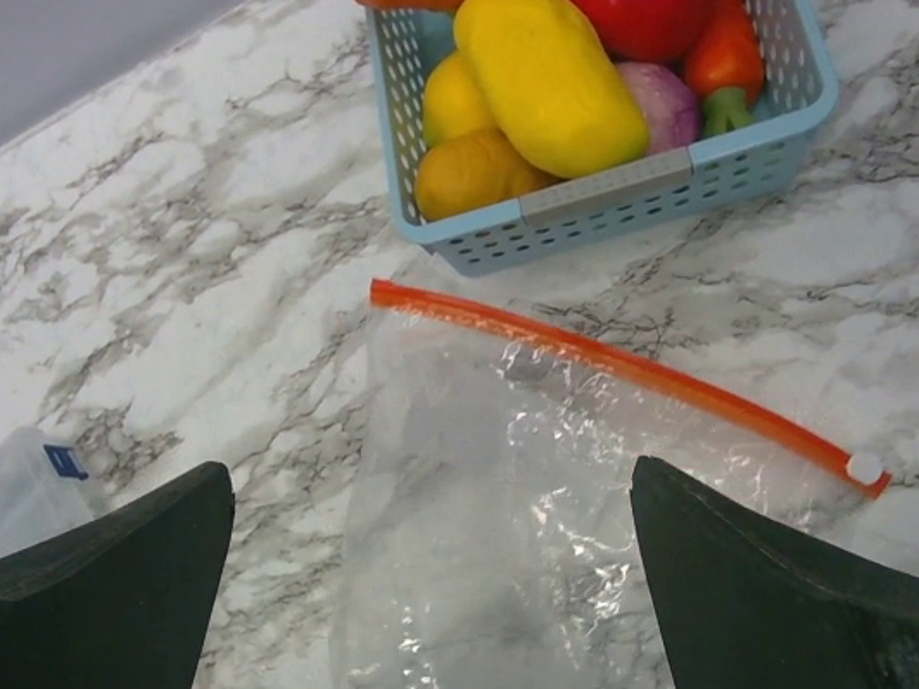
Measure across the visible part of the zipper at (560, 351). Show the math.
Physical size ≈ 26.7 cm
Opposite edges: (373, 279), (891, 479)
Apparent size = √((891 − 373)² + (479 − 279)²) = 555 px
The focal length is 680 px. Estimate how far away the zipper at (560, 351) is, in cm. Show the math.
Distance from the camera = focal length × physical size / apparent size = 680 × 26.7 / 555 = 32.7 cm
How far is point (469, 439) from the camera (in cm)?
39.6
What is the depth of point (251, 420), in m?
0.449
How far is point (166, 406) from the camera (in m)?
0.475
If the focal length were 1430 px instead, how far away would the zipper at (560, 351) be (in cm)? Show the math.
Distance from the camera = focal length × physical size / apparent size = 1430 × 26.7 / 555 = 68.8 cm
